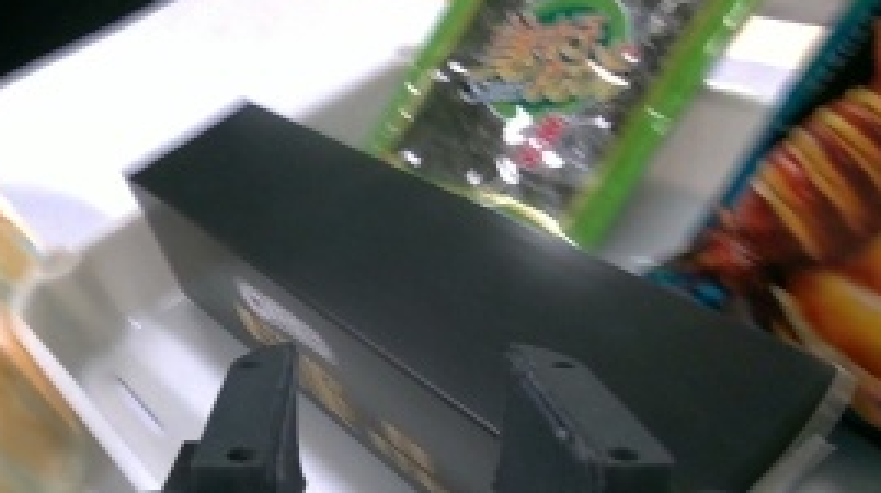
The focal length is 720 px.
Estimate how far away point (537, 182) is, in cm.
22.2
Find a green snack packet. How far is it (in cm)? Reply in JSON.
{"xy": [567, 54], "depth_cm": 23.0}
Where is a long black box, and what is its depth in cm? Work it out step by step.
Position in the image: (330, 254)
Endpoints: (402, 473), (516, 225)
Apparent size = sqrt((516 - 402)^2 + (473 - 225)^2) = 273 px
Actual size ≈ 6.5 cm
Depth = focal length * actual size / apparent size = 720 * 6.5 / 273 = 17.1 cm
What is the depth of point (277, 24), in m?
0.44
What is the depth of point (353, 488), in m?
0.19
